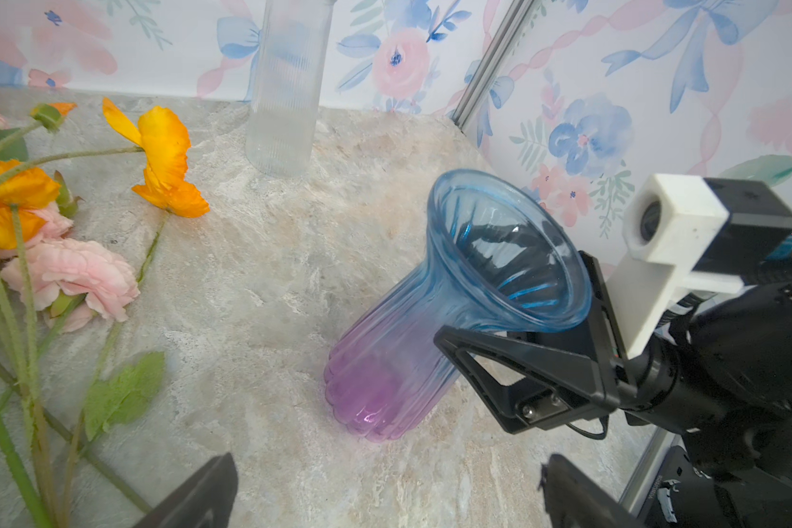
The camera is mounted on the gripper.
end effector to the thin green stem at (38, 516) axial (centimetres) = 6
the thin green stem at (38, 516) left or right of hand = left
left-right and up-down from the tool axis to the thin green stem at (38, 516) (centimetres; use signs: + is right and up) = -21, -12
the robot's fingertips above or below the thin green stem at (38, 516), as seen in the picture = above
